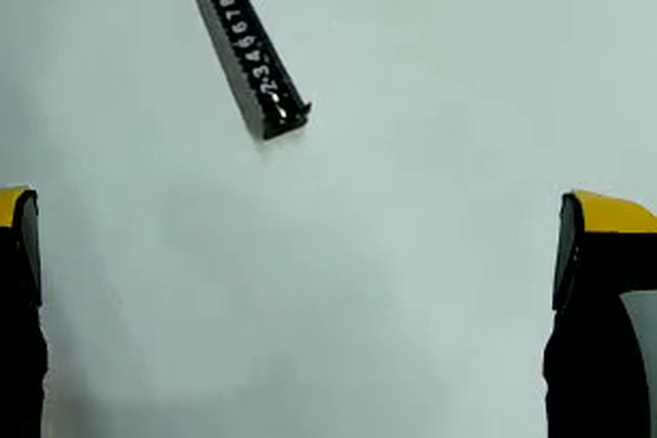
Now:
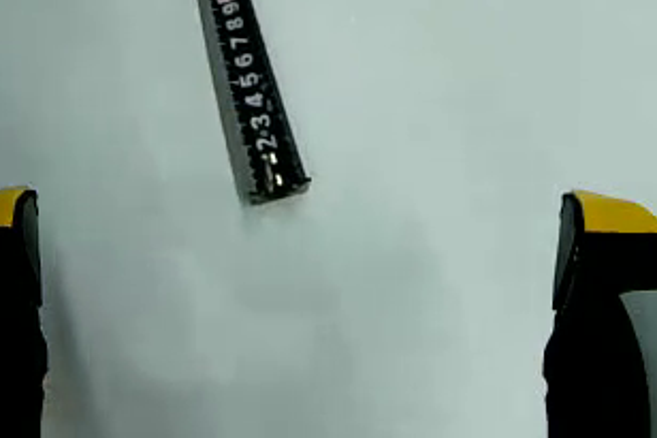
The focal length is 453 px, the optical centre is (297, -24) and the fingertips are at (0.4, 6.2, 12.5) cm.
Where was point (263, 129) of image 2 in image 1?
[264, 77]
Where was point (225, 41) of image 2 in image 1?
[223, 17]
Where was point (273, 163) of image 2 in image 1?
[276, 101]
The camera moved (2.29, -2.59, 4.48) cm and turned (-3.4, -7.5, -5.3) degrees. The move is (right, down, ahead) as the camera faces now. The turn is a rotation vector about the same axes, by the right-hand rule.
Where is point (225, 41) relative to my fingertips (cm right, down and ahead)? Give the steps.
Same point in image 1: (223, 17)
Lens distortion: small
With the camera's turn undone = (223, 17) rotated by (3.4, 7.5, 5.3) degrees = (281, -15)
Parallax in x = 281 − 225 = 56 px
Pixels from centre = 281 − 297 = -16 px
Depth = (focal length × move right − pixels from centre × move ahead) / parallax = (453 × 2.29 − (-16) × 4.48) / 56 = (1037.37 − (-71.68)) / 56 = 1109.05 / 56 = 19.8 cm
Right of the camera = (x − centre x) × depth / focal length = (225 − 297) × 19.8 / 453 = -3.1 cm
Down from the camera = (y − centre y) × depth / focal length = (41 − (-24)) × 19.8 / 453 = 2.8 cm
From the fingertips = (right, down, depth) − fingertips = (-3.1, 2.8, 19.8) − (0.4, 6.2, 12.5) = (-3.5, -3.4, 7.3) cm
If I closed now, would that point be between the fingertips? no
